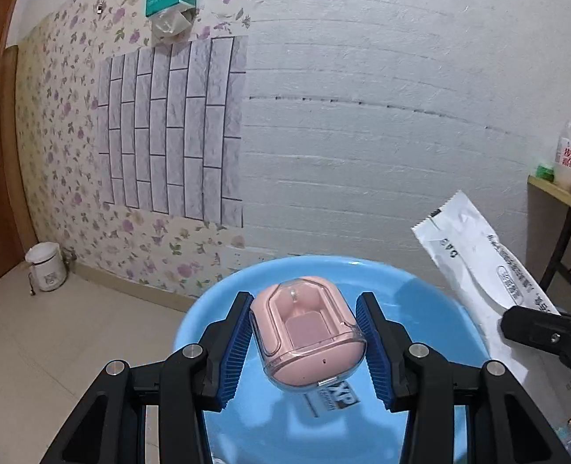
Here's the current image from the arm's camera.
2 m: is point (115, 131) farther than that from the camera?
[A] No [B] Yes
A
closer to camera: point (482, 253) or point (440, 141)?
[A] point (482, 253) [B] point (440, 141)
A
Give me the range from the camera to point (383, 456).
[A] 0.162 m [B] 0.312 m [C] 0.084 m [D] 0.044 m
A
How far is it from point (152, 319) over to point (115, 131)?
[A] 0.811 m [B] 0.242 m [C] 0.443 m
A
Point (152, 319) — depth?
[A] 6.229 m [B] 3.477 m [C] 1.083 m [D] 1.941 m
C
